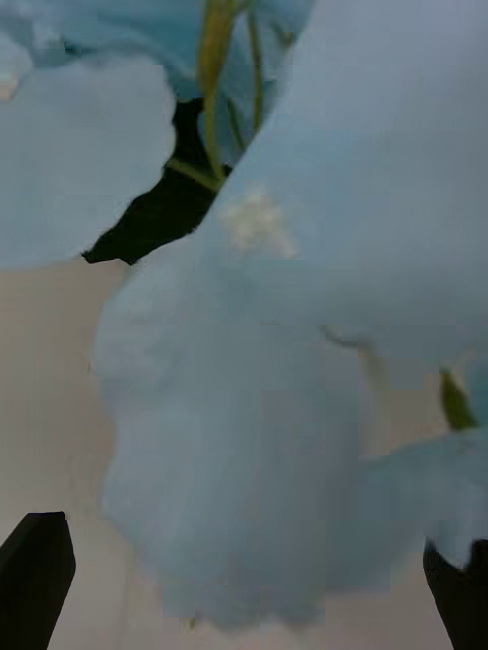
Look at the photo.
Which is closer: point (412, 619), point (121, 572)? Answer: That would be point (412, 619).
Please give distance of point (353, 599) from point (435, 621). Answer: My estimate is 3.0 cm.
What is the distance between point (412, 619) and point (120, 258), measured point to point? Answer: The distance is about 18.0 cm.
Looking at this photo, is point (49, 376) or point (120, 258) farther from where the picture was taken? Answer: I think point (49, 376).
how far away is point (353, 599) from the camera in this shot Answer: Somewhere near 16.2 cm.
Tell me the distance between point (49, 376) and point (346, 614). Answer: 16.5 cm
